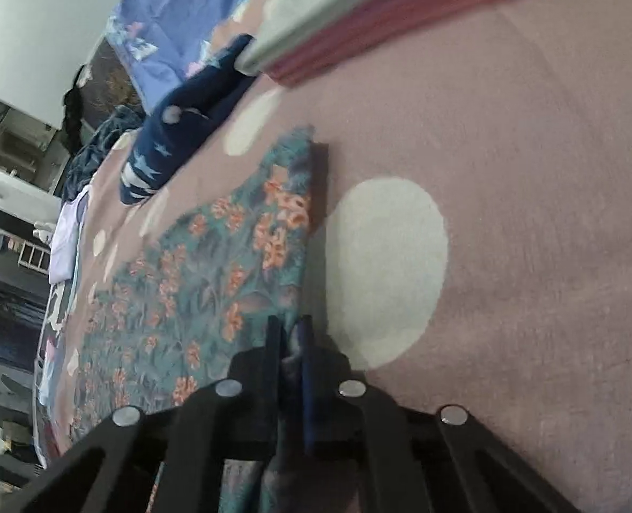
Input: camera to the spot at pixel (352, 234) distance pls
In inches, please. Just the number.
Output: 5.1
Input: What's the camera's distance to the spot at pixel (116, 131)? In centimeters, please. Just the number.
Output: 99.4
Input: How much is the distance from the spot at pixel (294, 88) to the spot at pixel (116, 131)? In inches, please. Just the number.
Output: 43.8
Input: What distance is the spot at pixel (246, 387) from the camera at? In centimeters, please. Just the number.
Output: 8.4
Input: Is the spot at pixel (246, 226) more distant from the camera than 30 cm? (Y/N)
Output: N
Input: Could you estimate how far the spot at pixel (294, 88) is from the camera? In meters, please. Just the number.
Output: 0.216
